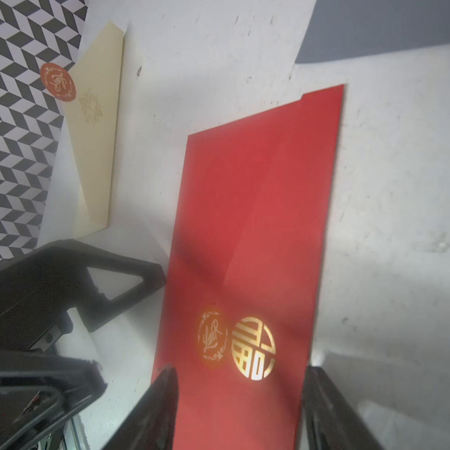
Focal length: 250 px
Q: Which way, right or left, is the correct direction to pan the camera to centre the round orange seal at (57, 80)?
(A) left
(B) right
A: A
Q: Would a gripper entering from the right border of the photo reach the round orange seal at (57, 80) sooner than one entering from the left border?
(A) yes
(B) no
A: B
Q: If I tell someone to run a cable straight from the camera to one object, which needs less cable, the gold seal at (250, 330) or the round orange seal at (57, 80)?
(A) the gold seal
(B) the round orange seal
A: A
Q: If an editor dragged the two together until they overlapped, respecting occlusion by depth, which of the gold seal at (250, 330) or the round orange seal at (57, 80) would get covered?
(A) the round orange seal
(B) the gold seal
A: A
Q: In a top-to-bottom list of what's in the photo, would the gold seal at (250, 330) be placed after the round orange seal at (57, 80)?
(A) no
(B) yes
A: B
